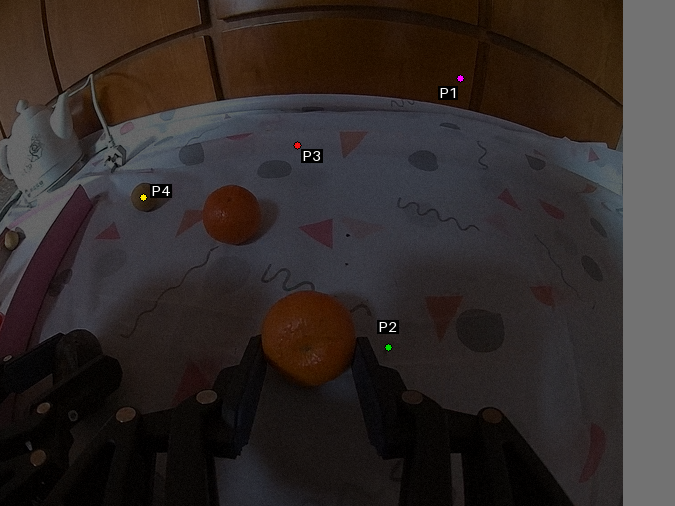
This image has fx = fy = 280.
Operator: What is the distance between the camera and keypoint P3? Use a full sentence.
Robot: Keypoint P3 lies at roughly 25.2 cm from the camera.
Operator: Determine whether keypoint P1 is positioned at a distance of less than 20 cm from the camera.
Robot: No
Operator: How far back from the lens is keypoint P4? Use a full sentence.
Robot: The distance between the lens and keypoint P4 is 20.9 cm.
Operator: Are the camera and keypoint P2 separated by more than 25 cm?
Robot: No
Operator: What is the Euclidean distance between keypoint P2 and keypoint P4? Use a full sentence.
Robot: Measured point to point, keypoint P2 and keypoint P4 are 22.6 cm apart.
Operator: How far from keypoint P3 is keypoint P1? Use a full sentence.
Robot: The real-world distance between keypoint P1 and keypoint P3 is approximately 27.9 cm.
